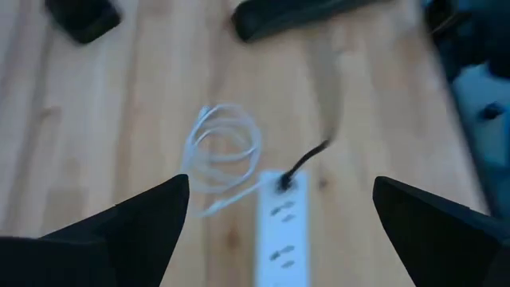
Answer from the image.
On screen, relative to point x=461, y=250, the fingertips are higher.
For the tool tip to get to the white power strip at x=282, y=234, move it 1.7cm right, 13.4cm down and 13.9cm forward.
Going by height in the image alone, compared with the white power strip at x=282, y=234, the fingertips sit higher.
